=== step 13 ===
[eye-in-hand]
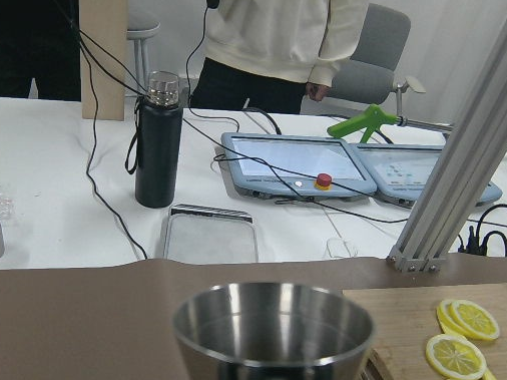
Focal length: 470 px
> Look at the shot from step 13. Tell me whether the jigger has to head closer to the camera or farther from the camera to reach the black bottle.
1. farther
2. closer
1.
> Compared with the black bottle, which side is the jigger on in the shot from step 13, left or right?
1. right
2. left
1.
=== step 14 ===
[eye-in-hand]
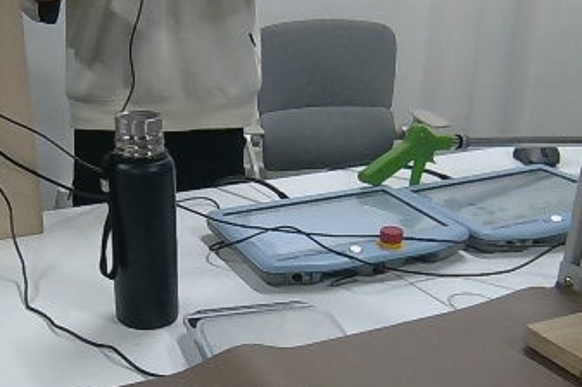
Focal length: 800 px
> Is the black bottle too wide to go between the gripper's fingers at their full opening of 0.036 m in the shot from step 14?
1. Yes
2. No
1.
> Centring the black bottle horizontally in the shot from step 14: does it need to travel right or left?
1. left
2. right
2.
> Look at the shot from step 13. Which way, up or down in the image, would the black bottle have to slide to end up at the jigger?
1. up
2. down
2.
